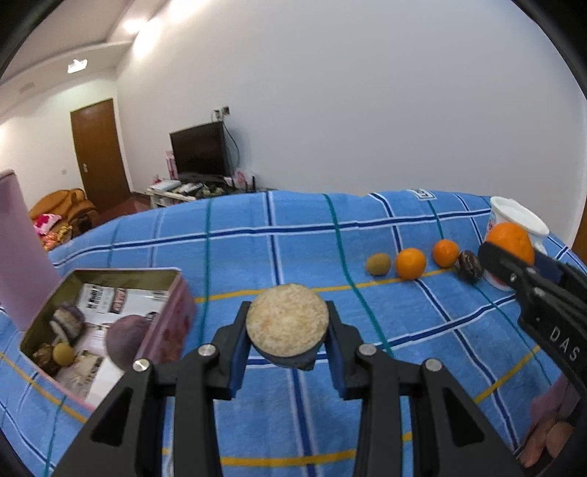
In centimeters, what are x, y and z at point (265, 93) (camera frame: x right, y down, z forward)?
(-14.6, -104.7, 122.0)

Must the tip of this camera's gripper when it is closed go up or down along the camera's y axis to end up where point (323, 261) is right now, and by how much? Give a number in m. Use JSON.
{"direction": "up", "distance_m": 0.023}

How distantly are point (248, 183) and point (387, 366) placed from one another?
152.7cm

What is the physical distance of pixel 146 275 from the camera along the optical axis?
203mm

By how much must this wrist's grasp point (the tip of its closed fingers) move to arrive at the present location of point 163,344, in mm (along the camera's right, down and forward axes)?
(-95, 37, 13)

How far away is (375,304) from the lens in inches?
8.04

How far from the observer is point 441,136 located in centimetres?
79.6

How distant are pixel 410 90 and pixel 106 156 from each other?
4.47m

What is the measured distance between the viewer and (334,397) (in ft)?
0.43

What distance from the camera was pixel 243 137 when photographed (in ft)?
4.93

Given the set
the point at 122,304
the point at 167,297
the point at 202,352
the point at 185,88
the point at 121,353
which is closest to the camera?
the point at 202,352

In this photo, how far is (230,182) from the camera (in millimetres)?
1510

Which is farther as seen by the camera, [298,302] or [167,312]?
[167,312]

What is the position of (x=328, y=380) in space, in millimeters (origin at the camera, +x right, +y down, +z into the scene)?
(30, 94, 142)

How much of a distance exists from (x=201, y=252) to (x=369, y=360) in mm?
230

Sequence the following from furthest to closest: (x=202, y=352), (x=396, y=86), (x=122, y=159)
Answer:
1. (x=122, y=159)
2. (x=396, y=86)
3. (x=202, y=352)

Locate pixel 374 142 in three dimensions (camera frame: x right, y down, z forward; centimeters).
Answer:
(46.5, -57.6, 102.8)

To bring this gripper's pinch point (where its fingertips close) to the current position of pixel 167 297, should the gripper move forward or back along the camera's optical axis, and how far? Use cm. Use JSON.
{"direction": "forward", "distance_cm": 3.2}

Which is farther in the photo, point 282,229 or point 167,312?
point 282,229

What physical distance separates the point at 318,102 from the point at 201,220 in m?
1.18

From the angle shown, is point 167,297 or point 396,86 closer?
point 167,297

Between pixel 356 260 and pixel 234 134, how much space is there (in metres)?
1.64

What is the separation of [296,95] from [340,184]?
2.038 ft

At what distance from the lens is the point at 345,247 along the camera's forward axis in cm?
26.1

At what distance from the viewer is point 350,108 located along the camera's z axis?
3.284 ft

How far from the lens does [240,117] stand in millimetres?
1423

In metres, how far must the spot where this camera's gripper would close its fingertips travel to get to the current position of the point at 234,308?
0.10
